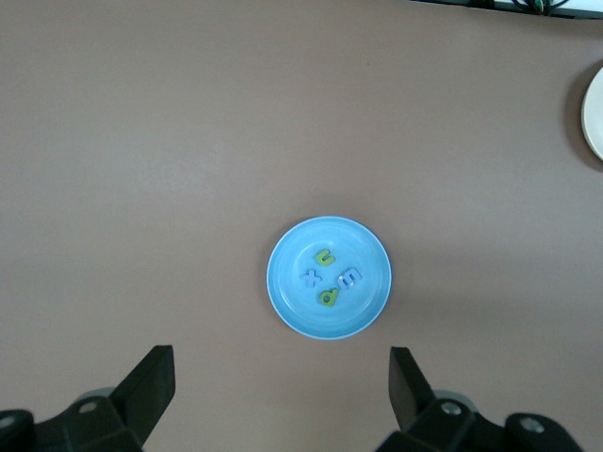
Report the depth value at the surface at (148,66). Reply in plain English.
Answer: Roughly 58.5 cm.
depth of the blue plate
Reply in plain English. Don't guess: give "N/A" if it isn't shown.
Answer: That's 60.1 cm.
